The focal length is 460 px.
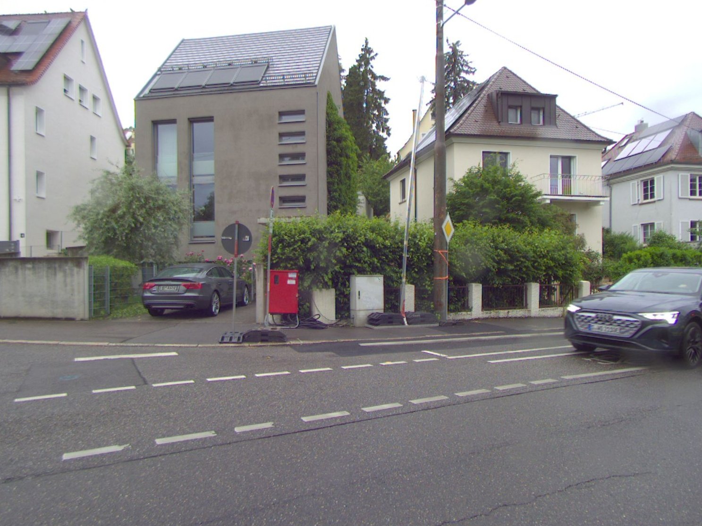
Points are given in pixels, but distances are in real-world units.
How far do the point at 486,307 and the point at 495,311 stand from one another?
1.18ft

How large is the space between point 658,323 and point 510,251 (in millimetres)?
6590

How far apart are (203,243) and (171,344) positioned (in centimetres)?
1116

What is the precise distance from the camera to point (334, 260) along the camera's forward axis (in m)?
11.5

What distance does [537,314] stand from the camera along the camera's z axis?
1482cm

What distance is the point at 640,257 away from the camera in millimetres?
18202

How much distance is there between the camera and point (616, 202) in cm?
3626

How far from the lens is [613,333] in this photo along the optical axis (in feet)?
28.4

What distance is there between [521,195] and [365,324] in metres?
10.8

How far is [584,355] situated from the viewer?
8.43 meters

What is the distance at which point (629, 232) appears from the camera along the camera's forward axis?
1290 inches

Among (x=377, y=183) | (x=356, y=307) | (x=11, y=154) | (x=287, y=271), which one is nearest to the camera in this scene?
(x=287, y=271)

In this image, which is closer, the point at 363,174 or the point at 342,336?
the point at 342,336

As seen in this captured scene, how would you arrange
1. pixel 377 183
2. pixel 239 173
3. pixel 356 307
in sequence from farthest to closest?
pixel 377 183, pixel 239 173, pixel 356 307

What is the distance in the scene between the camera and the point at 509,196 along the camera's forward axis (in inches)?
727

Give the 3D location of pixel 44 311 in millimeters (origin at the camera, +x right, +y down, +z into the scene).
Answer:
(-7664, 1165, 11235)

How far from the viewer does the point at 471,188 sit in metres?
19.0

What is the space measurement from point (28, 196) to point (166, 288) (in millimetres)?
15091

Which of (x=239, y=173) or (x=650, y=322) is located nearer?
(x=650, y=322)

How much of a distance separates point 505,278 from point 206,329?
31.2 ft

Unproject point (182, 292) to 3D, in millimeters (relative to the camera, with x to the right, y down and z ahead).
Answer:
(-4228, 709, 11447)

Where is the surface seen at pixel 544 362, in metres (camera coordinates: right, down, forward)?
(3.09, 1.53, 7.58)

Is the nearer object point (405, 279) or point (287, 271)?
point (287, 271)
